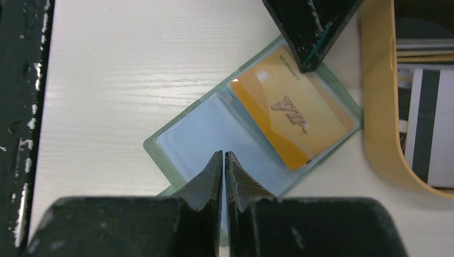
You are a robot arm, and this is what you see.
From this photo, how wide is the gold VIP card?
about 0.061 meters
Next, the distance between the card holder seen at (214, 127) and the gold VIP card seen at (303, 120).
about 0.070 meters
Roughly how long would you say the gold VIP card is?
about 0.086 meters
